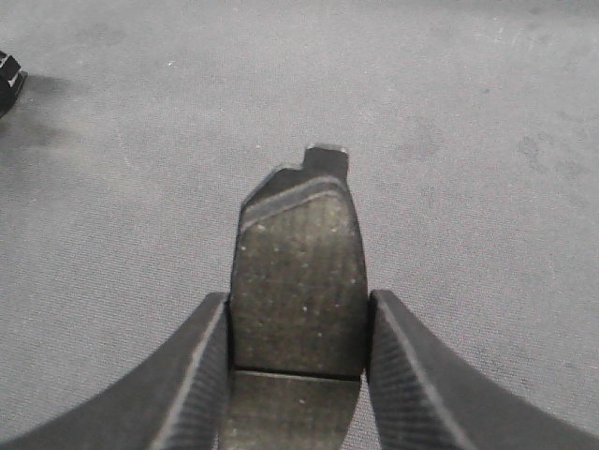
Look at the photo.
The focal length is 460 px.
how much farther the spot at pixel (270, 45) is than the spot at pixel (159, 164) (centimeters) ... 8.7
